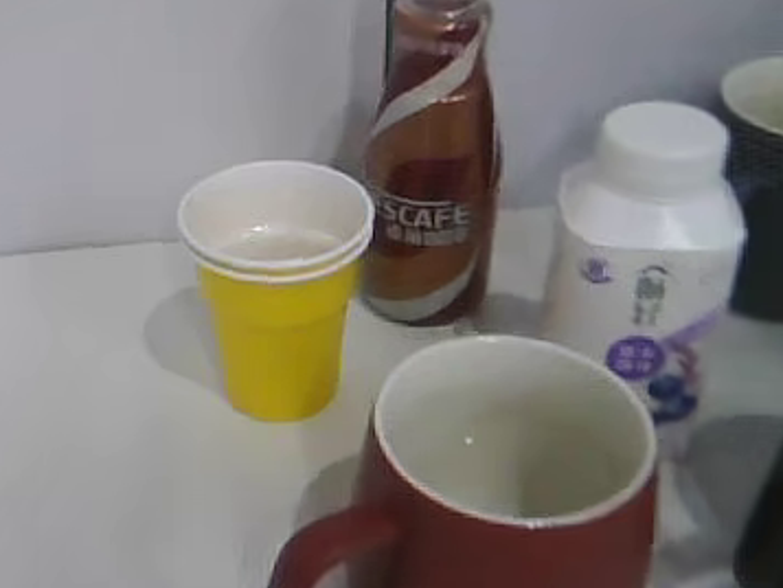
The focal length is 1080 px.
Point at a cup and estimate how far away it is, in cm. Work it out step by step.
Location: (273, 231)
Opposite edges: (275, 163), (275, 420)
Span in pixels = 420 - 163 = 257 px
Physical span ≈ 10.0 cm
Distance = focal length * physical span / span in pixels = 1080 * 10.0 / 257 = 42.0 cm
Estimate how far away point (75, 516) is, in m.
0.393
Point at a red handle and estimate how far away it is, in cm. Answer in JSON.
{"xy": [347, 536], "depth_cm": 29.4}
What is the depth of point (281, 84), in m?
0.489
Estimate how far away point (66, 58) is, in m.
0.469
